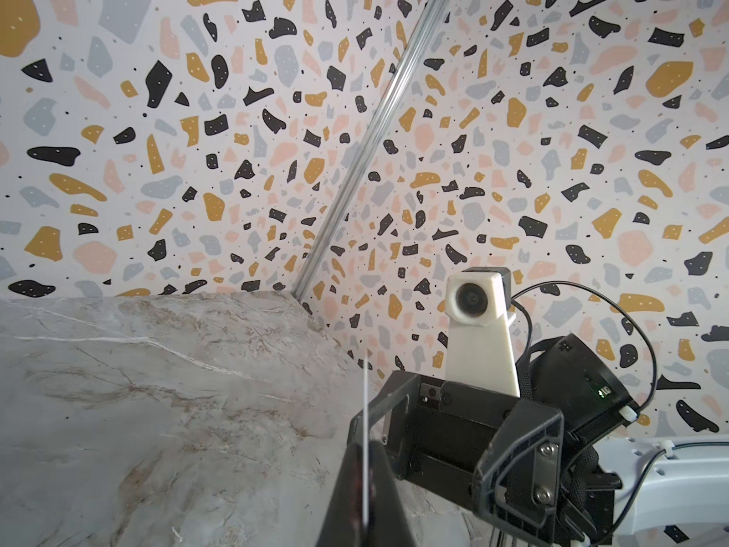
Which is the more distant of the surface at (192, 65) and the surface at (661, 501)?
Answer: the surface at (192, 65)
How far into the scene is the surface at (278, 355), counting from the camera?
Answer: 63.6 centimeters
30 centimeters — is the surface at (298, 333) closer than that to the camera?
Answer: nope
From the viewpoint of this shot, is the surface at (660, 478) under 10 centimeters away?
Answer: nope
